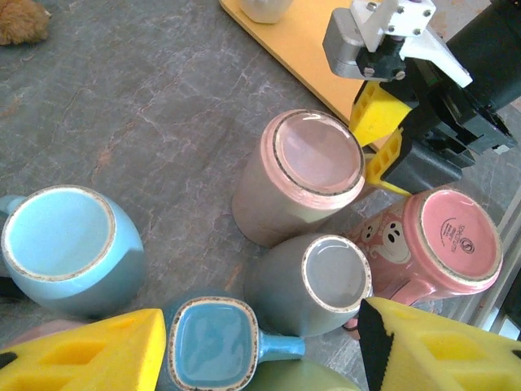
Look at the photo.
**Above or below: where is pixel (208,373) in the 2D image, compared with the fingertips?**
In the 2D image, pixel (208,373) is below the fingertips.

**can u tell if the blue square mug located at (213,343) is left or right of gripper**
The blue square mug located at (213,343)? left.

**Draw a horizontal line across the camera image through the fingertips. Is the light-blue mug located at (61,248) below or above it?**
The light-blue mug located at (61,248) appears above the fingertips in the camera image.

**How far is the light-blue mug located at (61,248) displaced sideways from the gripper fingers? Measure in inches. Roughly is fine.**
It's 4 inches to the left.

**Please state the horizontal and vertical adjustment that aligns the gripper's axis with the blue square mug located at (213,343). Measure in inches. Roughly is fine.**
It's 1 inch to the left and 3 inches down.

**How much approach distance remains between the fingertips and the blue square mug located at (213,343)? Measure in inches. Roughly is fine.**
2 inches in the pointing direction.

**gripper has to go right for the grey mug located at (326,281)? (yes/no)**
yes

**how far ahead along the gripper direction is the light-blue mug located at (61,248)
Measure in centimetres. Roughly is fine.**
7 centimetres ahead.

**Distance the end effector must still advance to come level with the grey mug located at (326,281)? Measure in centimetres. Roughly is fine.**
10 centimetres in the pointing direction.

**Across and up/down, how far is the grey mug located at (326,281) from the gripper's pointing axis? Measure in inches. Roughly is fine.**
To center the grey mug located at (326,281) on the tool axis, the gripper moves 2 inches to the right and 3 inches down.

